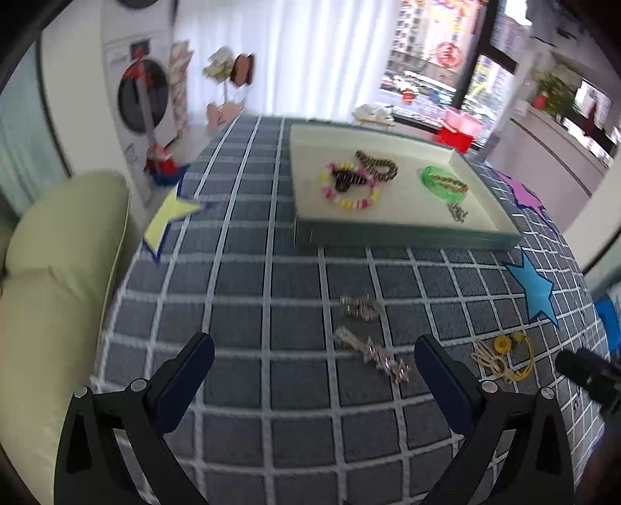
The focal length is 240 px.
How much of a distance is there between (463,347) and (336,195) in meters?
0.178

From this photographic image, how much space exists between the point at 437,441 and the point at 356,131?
0.360m

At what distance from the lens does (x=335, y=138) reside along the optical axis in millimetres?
302

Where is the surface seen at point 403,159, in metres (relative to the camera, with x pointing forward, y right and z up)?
(0.310, 0.133, 0.157)

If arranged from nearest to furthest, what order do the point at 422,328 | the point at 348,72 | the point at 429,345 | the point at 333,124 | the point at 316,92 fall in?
the point at 429,345 → the point at 422,328 → the point at 333,124 → the point at 348,72 → the point at 316,92

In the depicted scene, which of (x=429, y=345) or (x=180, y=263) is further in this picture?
(x=180, y=263)

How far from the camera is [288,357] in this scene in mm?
139

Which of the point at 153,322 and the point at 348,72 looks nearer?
the point at 153,322

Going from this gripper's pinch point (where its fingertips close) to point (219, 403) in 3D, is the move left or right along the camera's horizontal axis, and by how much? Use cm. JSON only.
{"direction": "left", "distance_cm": 5.5}

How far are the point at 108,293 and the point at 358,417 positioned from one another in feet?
1.337

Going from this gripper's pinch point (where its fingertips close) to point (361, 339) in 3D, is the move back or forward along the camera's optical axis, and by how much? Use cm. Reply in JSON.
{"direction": "forward", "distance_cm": 2.1}

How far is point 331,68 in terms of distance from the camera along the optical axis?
1.237 m

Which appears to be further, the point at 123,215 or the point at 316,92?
the point at 316,92

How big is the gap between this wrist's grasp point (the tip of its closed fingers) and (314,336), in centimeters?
2.2

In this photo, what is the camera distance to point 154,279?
0.517ft

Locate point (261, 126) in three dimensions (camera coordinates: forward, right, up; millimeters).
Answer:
(327, -82, 220)

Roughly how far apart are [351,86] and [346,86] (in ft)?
0.119

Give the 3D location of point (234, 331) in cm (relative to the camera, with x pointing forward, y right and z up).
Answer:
(14.4, -5.1, -4.2)

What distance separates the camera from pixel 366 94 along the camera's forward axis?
4.564 feet

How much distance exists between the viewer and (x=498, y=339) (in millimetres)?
158

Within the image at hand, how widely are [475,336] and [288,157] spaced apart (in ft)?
0.913

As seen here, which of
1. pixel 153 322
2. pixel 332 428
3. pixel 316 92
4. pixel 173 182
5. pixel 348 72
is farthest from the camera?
pixel 316 92

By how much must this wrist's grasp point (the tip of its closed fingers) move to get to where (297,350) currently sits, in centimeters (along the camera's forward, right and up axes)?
(1.2, -1.0, -1.8)

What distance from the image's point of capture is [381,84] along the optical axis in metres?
1.309

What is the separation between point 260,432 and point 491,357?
0.597 ft

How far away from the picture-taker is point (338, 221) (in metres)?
0.165

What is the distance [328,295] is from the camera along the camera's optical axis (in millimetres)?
168
